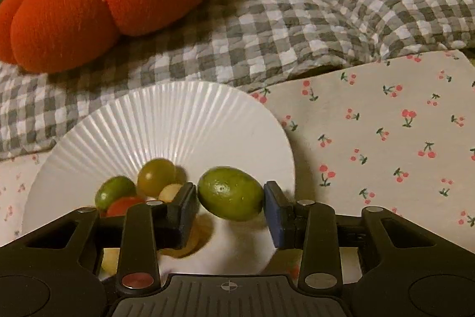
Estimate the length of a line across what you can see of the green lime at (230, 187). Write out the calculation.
Real size ~ 2.2 cm
Edge pixels: (226, 219), (234, 168)
Apparent size = sqrt((234 - 226)**2 + (219 - 168)**2) = 52 px
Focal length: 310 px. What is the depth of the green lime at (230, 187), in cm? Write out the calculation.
Distance from the camera = focal length * real size / apparent size = 310 * 2.2 / 52 = 13.1 cm
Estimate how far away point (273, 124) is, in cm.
21.1
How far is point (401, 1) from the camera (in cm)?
29.0
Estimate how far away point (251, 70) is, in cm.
28.5
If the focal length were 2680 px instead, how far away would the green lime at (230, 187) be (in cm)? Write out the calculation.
Distance from the camera = focal length * real size / apparent size = 2680 * 2.2 / 52 = 113.4 cm
